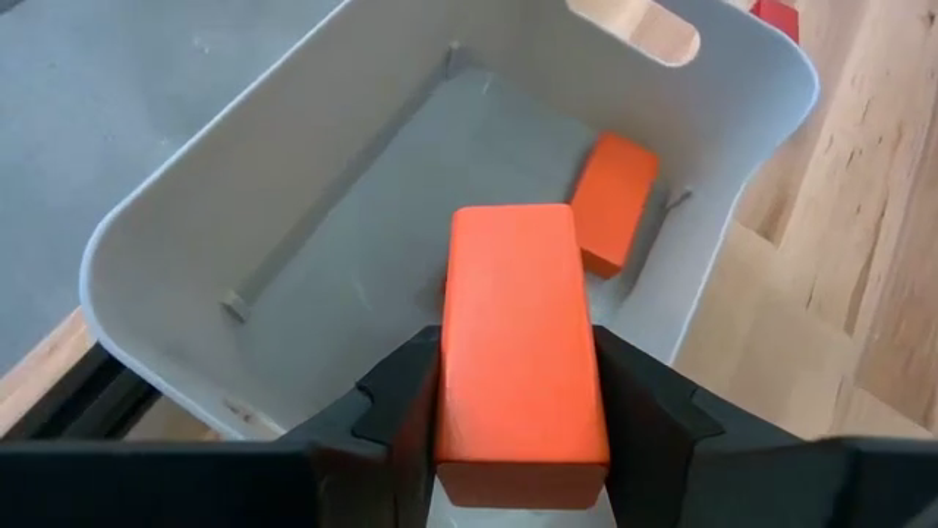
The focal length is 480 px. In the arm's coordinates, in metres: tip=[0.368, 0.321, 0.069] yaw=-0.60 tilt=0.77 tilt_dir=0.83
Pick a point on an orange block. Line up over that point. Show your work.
Orange block: at (521, 345)
Where the gripper would land: (516, 351)
Offset right in the image ~ -0.003 m
Offset up in the image ~ -0.003 m
Image right, in the arm's axes = (cos(yaw), sin(yaw)) = (cos(-0.60), sin(-0.60)) = (0.825, -0.565)
Image up, in the arm's axes = (-sin(yaw), cos(yaw)) = (0.565, 0.825)
Move = offset right * image right + offset up * image up = -0.003 * (0.825, -0.565) + (-0.003) * (0.565, 0.825) = (-0.004, -0.001) m
Goal = tip + move = (0.368, 0.321) + (-0.004, -0.001) = (0.364, 0.320) m
Length of the move = sqrt((-0.004)**2 + (-0.001)**2) = 0.004 m
Already lined up (within 0.02 m)? 0.004 < 0.02, so yes
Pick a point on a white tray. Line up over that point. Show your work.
White tray: at (176, 233)
Where the gripper would land: (516, 351)
Offset right in the image ~ -0.086 m
Offset up in the image ~ 0.030 m
Image right, in the arm's axes = (cos(yaw), sin(yaw)) = (cos(-0.60), sin(-0.60)) = (0.825, -0.565)
Image up, in the arm's axes = (-sin(yaw), cos(yaw)) = (0.565, 0.825)
Move = offset right * image right + offset up * image up = -0.086 * (0.825, -0.565) + 0.030 * (0.565, 0.825) = (-0.054, 0.073) m
Goal = tip + move = (0.368, 0.321) + (-0.054, 0.073) = (0.314, 0.394) m
Length of the move = sqrt((-0.054)**2 + 0.073**2) = 0.091 m
Already lined up (within 0.02 m)? 0.091 >= 0.02, so no
